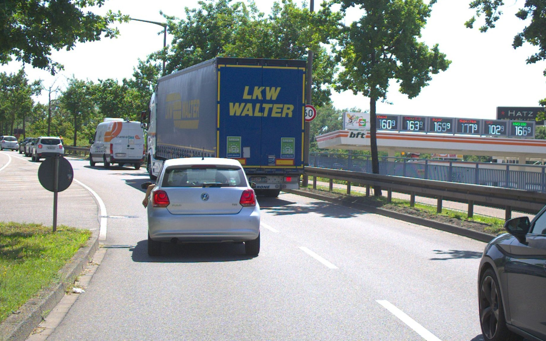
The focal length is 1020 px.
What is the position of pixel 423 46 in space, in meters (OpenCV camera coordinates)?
(4.24, -3.48, 28.61)

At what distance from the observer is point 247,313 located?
32.0 feet

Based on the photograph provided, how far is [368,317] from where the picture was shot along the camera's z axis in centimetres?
954

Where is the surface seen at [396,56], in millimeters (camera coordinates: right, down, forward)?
(3610, -3310, 29554)

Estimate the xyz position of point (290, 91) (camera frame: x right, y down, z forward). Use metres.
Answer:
(0.50, -2.19, 28.37)

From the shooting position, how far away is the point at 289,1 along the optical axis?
4053 centimetres

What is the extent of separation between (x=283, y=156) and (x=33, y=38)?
1464cm

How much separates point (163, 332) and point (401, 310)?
2639 millimetres

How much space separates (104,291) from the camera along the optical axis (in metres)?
11.2

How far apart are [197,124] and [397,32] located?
837 cm

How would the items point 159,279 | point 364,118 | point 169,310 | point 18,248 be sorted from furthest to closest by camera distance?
point 364,118 → point 18,248 → point 159,279 → point 169,310

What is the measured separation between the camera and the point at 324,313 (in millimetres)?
9828

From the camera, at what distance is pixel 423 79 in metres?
28.8

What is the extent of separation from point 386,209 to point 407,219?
1.73 metres

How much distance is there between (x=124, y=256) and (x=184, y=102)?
833 inches

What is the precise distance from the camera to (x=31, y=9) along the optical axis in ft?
54.2

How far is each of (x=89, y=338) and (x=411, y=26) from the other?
20556 mm

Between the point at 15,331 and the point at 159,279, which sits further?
the point at 159,279

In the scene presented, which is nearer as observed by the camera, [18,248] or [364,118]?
[18,248]

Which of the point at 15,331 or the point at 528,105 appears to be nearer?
the point at 15,331

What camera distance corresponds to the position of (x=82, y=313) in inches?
382

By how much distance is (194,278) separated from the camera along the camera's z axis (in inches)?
488

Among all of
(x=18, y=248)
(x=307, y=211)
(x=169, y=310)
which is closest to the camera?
(x=169, y=310)
